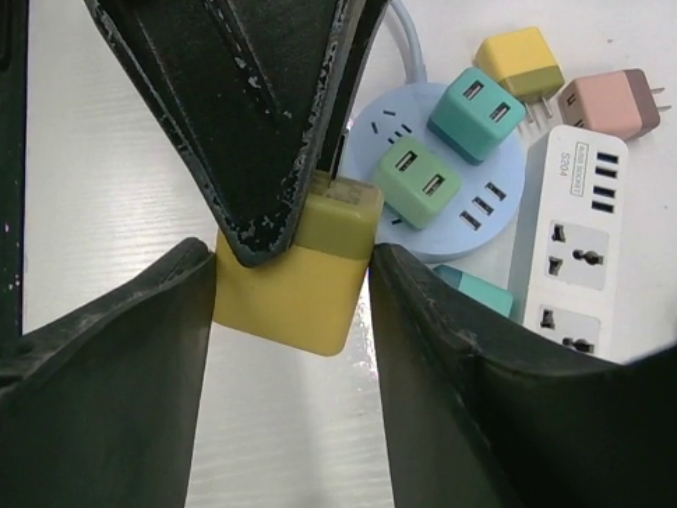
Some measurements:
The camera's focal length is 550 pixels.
- Two claims: the teal adapter near (476, 112) is to the left of the pink charger near (613, 103), or the teal adapter near (476, 112) is to the right of the pink charger near (613, 103), from the camera's view. Which direction appears in the false claim: right or left?
- Right
- If I want to set a napkin beside the pink charger near (613, 103) on the side away from the teal adapter near (476, 112), which side of the pink charger near (613, 103) is that in the image, left or right?
- Right
